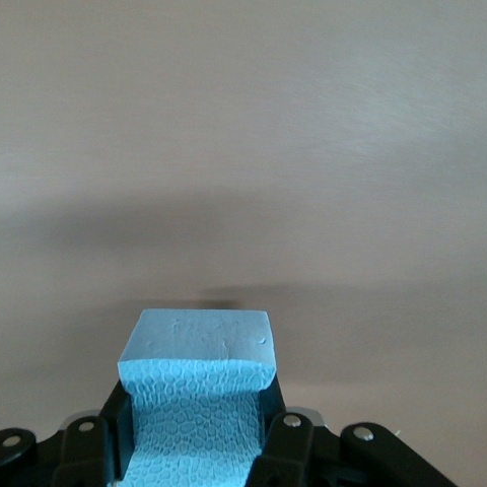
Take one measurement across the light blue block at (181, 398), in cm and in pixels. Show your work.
Actual span ≈ 4.4 cm
Opposite edges: (132, 398), (257, 398)
Span in pixels = 257 - 132 = 125 px
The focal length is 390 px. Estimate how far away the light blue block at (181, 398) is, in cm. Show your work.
Distance = focal length × actual span / span in pixels = 390 × 4.4 / 125 = 13.7 cm
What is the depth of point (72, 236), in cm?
22.2
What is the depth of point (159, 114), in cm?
20.8
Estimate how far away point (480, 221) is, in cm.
21.3
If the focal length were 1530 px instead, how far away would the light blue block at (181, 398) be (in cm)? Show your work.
Distance = focal length × actual span / span in pixels = 1530 × 4.4 / 125 = 53.9 cm
